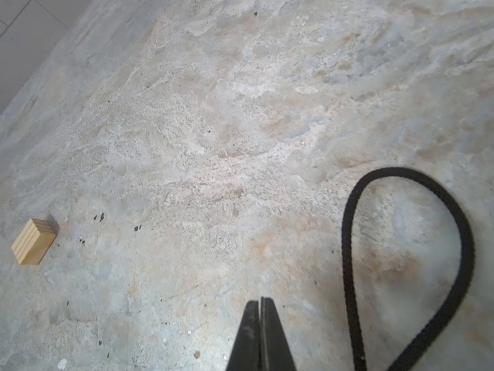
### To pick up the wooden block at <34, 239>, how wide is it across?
~1.3 inches

